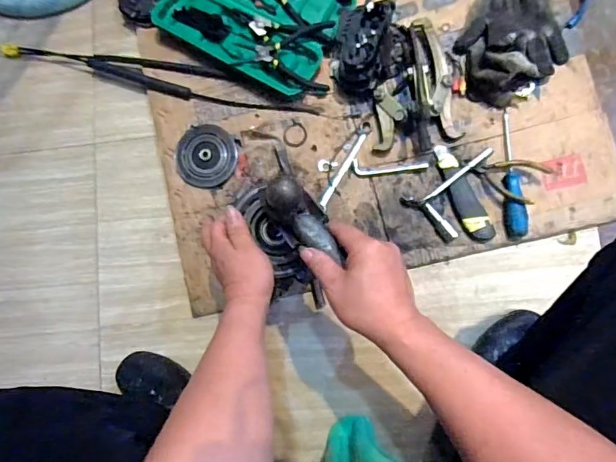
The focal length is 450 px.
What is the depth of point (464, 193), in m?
0.674
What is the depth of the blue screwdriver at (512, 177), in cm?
67.4
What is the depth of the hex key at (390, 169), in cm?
71.7
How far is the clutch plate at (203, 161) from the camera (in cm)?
75.9
